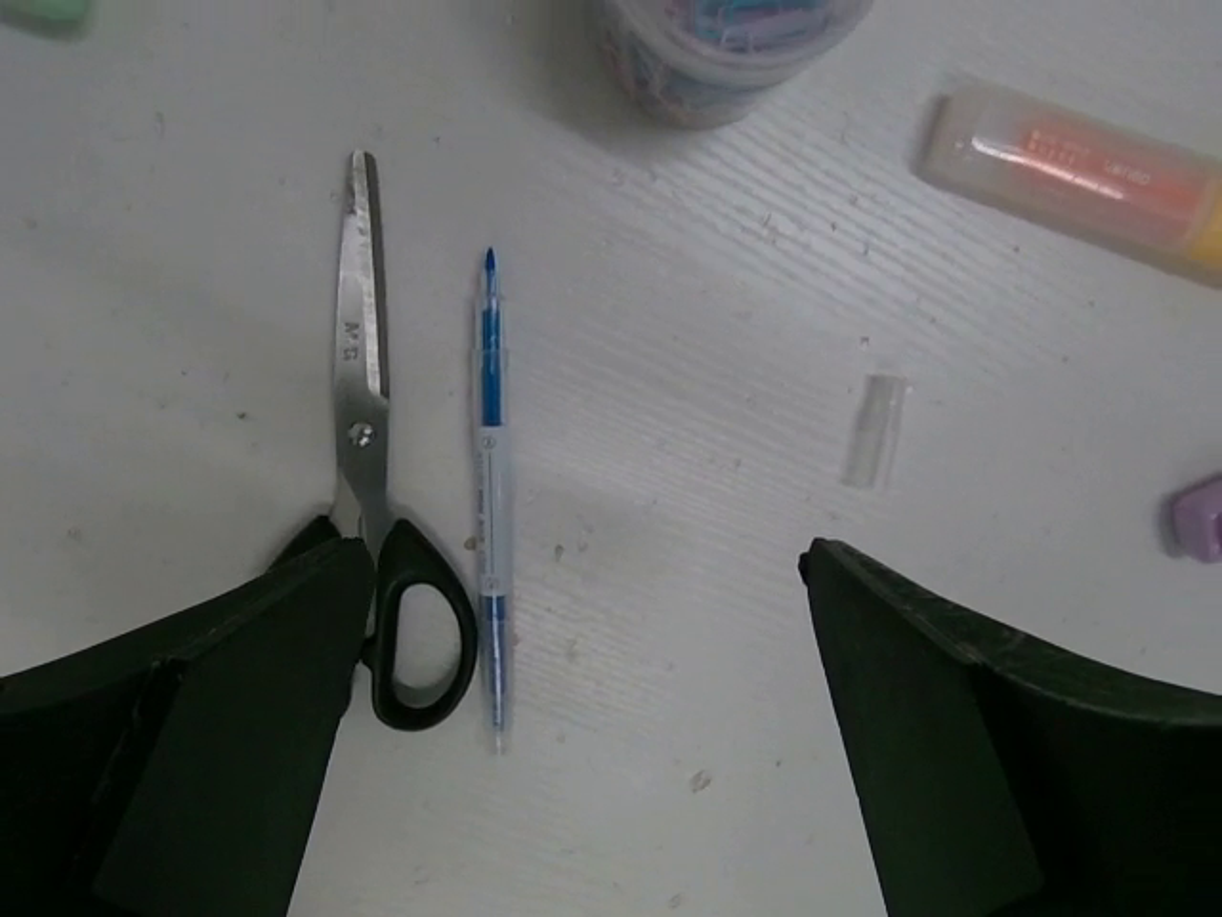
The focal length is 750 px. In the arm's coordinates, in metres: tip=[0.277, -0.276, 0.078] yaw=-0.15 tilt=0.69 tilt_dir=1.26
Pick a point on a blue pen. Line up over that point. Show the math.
Blue pen: pixel (493, 469)
Going straight down, the gripper lands at: (566, 479)
Gap right in the picture: about -0.021 m
Gap up in the picture: about 0.004 m
Picture right, in the arm's axes = (cos(yaw), sin(yaw)) = (cos(-0.15), sin(-0.15)) = (0.989, -0.149)
Picture up, in the arm's axes = (-sin(yaw), cos(yaw)) = (0.149, 0.989)
Move = gap right * picture right + gap up * picture up = -0.021 * (0.989, -0.149) + 0.004 * (0.149, 0.989) = (-0.020, 0.007) m
Target = tip + move = (0.277, -0.276) + (-0.020, 0.007) = (0.257, -0.269) m
Length of the move = sqrt((-0.020)^2 + 0.007^2) = 0.021 m
Already lined up (within 0.02 m)? 0.021 >= 0.02, so no
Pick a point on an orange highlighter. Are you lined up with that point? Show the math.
Orange highlighter: pixel (1138, 195)
Going straight down, the gripper lands at: (566, 479)
Gap right in the picture: about 0.153 m
Gap up in the picture: about 0.076 m
Picture right, in the arm's axes = (cos(yaw), sin(yaw)) = (cos(-0.15), sin(-0.15)) = (0.989, -0.149)
Picture up, in the arm's axes = (-sin(yaw), cos(yaw)) = (0.149, 0.989)
Move = gap right * picture right + gap up * picture up = 0.153 * (0.989, -0.149) + 0.076 * (0.149, 0.989) = (0.163, 0.052) m
Target = tip + move = (0.277, -0.276) + (0.163, 0.052) = (0.440, -0.224) m
Length of the move = sqrt(0.163^2 + 0.052^2) = 0.171 m
Lined up (within 0.02 m)? 0.171 >= 0.02, so no
